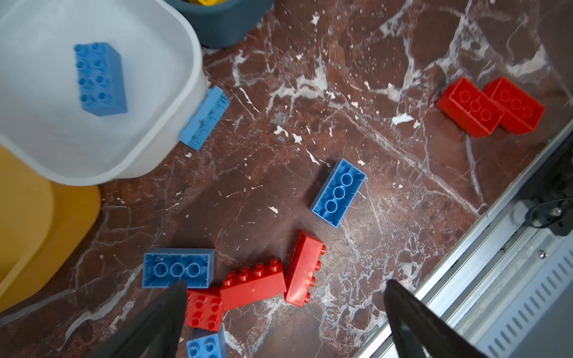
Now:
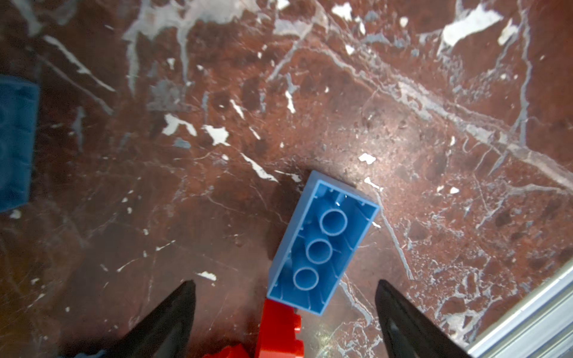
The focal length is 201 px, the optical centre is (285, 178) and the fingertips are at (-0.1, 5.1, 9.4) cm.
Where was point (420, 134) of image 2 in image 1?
[384, 156]
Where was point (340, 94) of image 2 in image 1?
[351, 133]
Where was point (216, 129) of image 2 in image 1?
[297, 136]
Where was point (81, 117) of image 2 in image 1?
[241, 119]
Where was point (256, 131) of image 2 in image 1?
[314, 140]
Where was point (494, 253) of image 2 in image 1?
[423, 226]
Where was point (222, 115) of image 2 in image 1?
[301, 131]
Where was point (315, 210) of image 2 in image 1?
[339, 172]
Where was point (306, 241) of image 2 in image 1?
[333, 186]
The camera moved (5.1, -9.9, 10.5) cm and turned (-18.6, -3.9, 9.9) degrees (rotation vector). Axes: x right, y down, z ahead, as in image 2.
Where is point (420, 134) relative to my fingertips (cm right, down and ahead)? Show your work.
In image 1: (384, 156)
Lens distortion: small
With the camera's turn undone = (384, 156) rotated by (18.6, 3.9, -9.9) degrees = (402, 61)
Parallax in y = 61 - 134 = -73 px
Pixels from centre = 61 - 178 = -117 px
Depth = (focal length × move down - pixels from centre × move ahead) / parallax = (201 × (-9.9) - (-117) × 10.5) / (-73) = (-1989.9 - (-1228.5)) / (-73) = -761.4 / (-73) = 10.4 cm
Right of the camera ≈ 7.0 cm
Down from the camera ≈ -2.1 cm
From the fingertips = (right, down, depth) - fingertips = (7.0, -2.1, 10.4) - (-0.1, 5.1, 9.4) = (7.1, -7.2, 1.0) cm
Would closing now pinch that exact spot? no
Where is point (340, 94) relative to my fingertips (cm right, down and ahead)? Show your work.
In image 1: (351, 133)
Lens distortion: small
With the camera's turn undone = (351, 133) rotated by (18.6, 3.9, -9.9) degrees = (361, 39)
Parallax in y = 39 - 94 = -55 px
Pixels from centre = 39 - 178 = -139 px
Depth = (focal length × move down - pixels from centre × move ahead) / parallax = (201 × (-9.9) - (-139) × 10.5) / (-55) = (-1989.9 - (-1459.5)) / (-55) = -530.4 / (-55) = 9.6 cm
Right of the camera ≈ 2.6 cm
Down from the camera ≈ -3.8 cm
From the fingertips = (right, down, depth) - fingertips = (2.6, -3.8, 9.6) - (-0.1, 5.1, 9.4) = (2.7, -8.9, 0.2) cm
Would closing now pinch that exact spot? no
